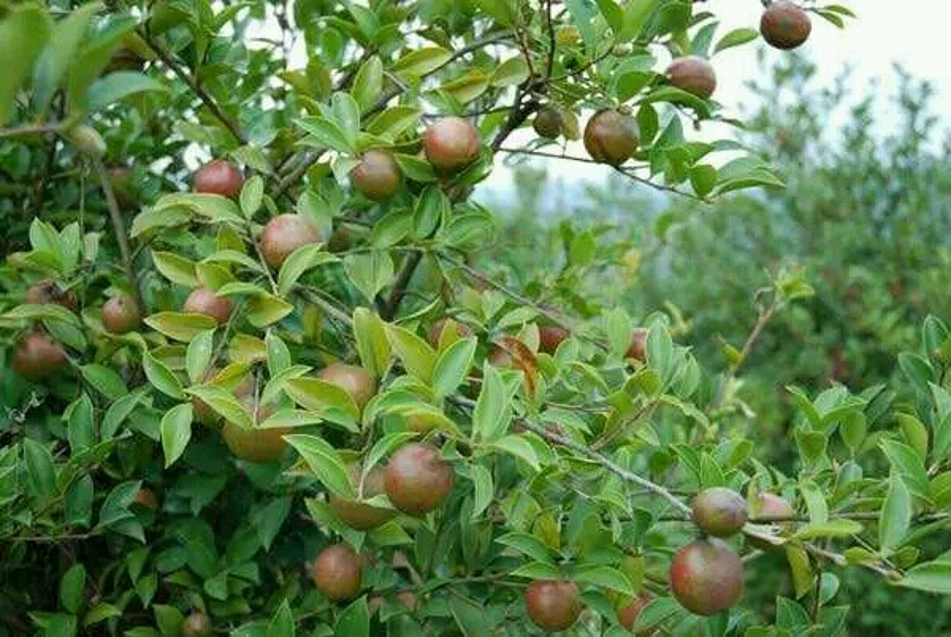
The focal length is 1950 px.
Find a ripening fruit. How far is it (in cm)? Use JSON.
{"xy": [706, 577], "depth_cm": 95.3}
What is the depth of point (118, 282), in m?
1.177
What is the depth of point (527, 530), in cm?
108.0
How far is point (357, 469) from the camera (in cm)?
100.2
